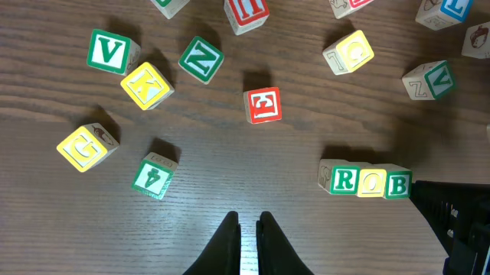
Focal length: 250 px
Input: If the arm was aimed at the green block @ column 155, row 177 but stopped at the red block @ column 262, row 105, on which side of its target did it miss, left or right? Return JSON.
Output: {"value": "right"}
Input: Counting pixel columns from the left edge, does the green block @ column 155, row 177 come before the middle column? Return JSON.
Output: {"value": "yes"}
